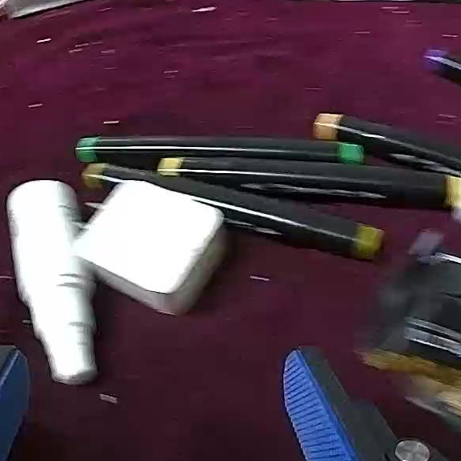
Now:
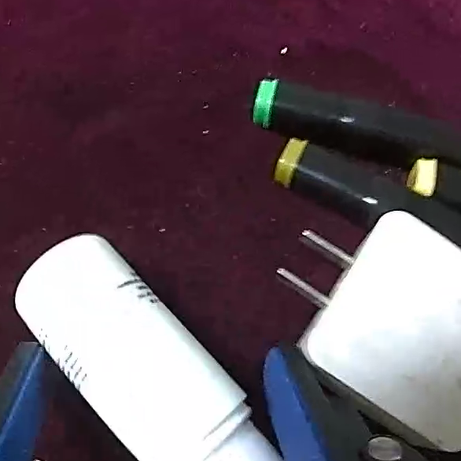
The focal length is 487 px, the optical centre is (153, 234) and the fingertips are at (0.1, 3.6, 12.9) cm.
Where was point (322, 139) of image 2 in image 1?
[116, 160]
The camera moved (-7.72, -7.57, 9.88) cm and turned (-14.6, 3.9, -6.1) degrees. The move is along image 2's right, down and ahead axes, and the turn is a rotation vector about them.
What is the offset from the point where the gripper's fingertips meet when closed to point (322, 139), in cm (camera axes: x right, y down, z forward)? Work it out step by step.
Same point in image 1: (116, 160)
Lens distortion: large, but it has little effect on this depth
Without the rotation = (116, 160) rotated by (14.6, -3.9, 6.1) degrees = (94, 18)
Parallax in x = 94 - 322 = -228 px
Pixels from centre = 94 - 153 = -59 px
Depth = (focal length * move right - pixels from centre * move ahead) / parallax = (487 * (-7.72) - (-59) * 9.88) / (-228) = (-3759.64 - (-582.92)) / (-228) = -3176.72 / (-228) = 13.9 cm
Right of the camera ≈ 5.1 cm
Down from the camera ≈ -2.9 cm
From the fingertips = (right, down, depth) - fingertips = (5.1, -2.9, 13.9) - (0.1, 3.6, 12.9) = (5.0, -6.5, 1.0) cm
Would the fingertips close on that exact spot? no
